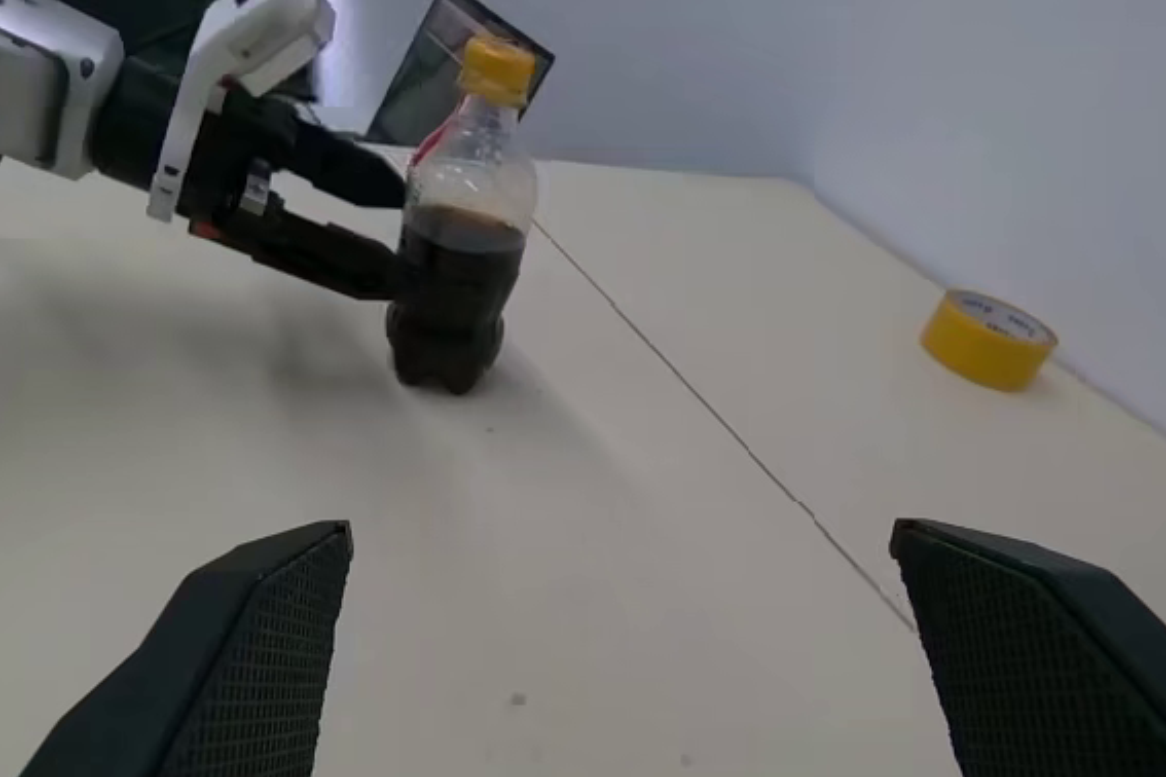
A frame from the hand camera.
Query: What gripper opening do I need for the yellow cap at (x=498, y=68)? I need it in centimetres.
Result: Around 2.8 centimetres.
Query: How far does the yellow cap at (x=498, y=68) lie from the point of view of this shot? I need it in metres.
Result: Around 0.331 metres.
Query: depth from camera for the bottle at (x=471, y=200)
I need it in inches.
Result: Around 13.6 inches.
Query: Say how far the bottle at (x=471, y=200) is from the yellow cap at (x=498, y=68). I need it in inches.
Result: Around 2.1 inches.
